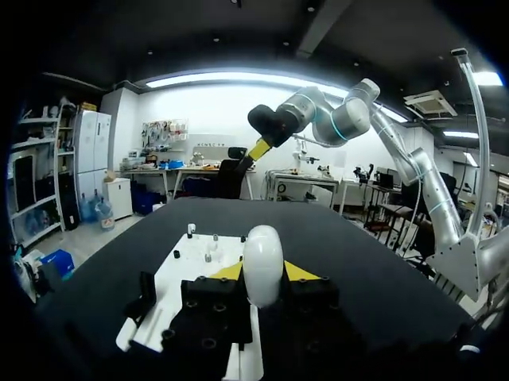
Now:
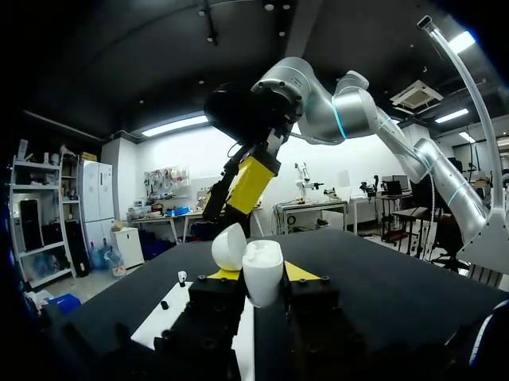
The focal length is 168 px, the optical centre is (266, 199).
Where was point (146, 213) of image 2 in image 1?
[140, 164]
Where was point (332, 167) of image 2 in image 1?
hidden
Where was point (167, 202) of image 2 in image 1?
[162, 154]
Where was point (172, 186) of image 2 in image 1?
[170, 138]
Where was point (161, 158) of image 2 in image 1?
[162, 110]
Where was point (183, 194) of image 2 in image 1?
[179, 147]
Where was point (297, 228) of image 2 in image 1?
[285, 197]
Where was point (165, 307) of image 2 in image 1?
[178, 256]
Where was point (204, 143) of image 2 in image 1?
[210, 99]
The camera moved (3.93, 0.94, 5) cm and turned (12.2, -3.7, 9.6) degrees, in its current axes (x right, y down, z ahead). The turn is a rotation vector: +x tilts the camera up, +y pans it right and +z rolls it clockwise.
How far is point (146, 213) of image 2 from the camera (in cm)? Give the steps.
Same point in image 1: (140, 164)
Lens distortion: too large to triangulate
Depth ≈ 263.5 cm
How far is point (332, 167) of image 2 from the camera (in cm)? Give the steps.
Same point in image 1: hidden, so can't triangulate
Depth ≈ 309.2 cm
